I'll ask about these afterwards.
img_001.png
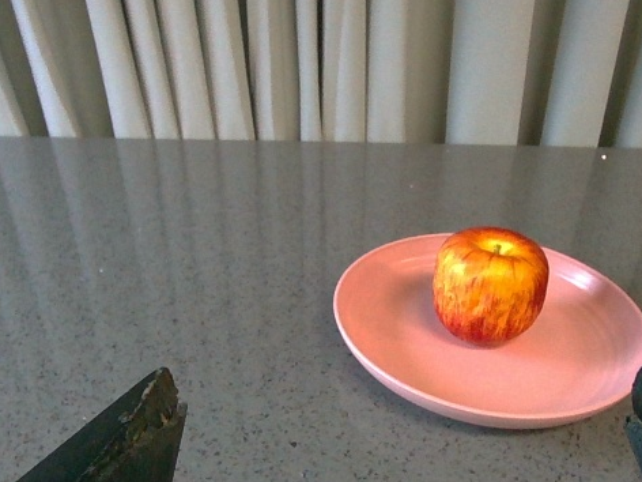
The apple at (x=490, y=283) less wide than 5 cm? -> no
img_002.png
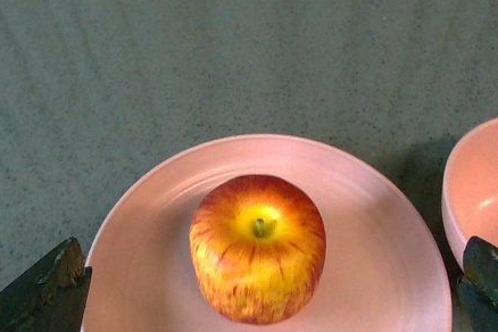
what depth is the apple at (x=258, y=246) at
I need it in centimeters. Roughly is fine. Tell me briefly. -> The camera depth at the apple at (x=258, y=246) is 21 cm.
